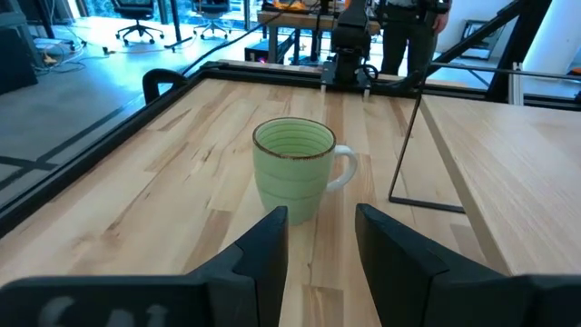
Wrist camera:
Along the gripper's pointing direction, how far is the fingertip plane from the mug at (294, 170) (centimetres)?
About 16.9 centimetres along the axis.

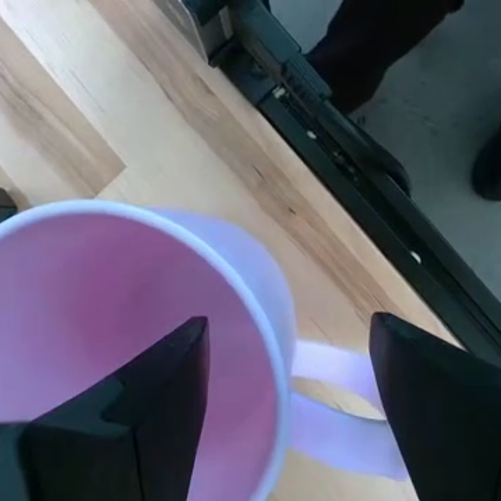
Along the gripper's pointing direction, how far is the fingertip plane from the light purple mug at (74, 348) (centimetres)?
About 3.7 centimetres along the axis.

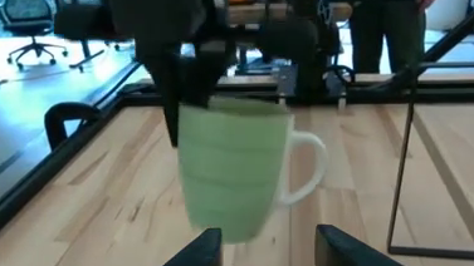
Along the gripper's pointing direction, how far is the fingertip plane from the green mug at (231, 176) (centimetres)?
About 17.4 centimetres along the axis.

